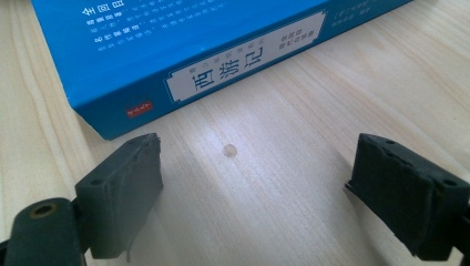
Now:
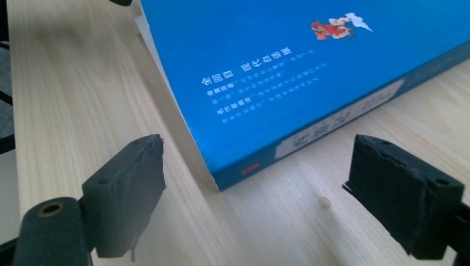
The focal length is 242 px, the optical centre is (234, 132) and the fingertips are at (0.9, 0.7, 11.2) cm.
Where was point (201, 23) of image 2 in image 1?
out of view
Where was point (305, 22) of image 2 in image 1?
out of view
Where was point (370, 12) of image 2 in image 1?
out of view
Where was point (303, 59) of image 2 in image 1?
out of view
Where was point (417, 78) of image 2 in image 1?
[342, 16]
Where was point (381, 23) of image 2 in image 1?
out of view
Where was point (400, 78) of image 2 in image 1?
[320, 8]
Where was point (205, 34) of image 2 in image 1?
out of view
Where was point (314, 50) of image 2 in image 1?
out of view
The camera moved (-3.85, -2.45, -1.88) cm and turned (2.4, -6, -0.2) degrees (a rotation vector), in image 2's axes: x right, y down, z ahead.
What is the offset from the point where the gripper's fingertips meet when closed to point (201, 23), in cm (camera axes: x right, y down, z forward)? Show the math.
Same point in image 1: out of view, so can't triangulate
Depth: about 15.3 cm
Right of the camera = (x - centre x) * depth / focal length = (201 - 234) * 15.3 / 242 = -2.1 cm
Down from the camera = (y - centre y) * depth / focal length = (23 - 132) * 15.3 / 242 = -6.9 cm
From the fingertips = (right, down, depth) - fingertips = (-2.1, -6.9, 15.3) - (0.9, 0.7, 11.2) = (-3.0, -7.6, 4.1) cm
Between the fingers? no
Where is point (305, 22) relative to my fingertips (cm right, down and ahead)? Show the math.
Same point in image 1: out of view, so can't triangulate
Depth: about 15.2 cm
Right of the camera = (x - centre x) * depth / focal length = (305 - 234) * 15.2 / 242 = 4.5 cm
Down from the camera = (y - centre y) * depth / focal length = (22 - 132) * 15.2 / 242 = -6.9 cm
From the fingertips = (right, down, depth) - fingertips = (4.5, -6.9, 15.2) - (0.9, 0.7, 11.2) = (3.6, -7.6, 4.0) cm
Between the fingers? no
